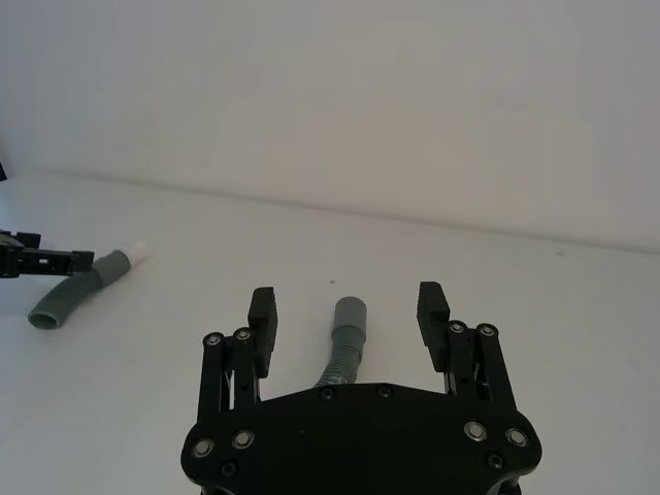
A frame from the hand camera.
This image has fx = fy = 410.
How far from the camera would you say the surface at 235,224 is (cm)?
48.6 centimetres
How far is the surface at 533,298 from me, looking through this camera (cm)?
36.5 centimetres
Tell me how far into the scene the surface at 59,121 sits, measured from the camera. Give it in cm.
56.7 centimetres
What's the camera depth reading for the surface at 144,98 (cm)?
50.7 centimetres
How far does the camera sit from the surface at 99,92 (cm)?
52.2 centimetres
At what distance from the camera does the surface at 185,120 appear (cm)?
50.5 centimetres
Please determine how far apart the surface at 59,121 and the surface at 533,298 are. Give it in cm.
64.3 centimetres
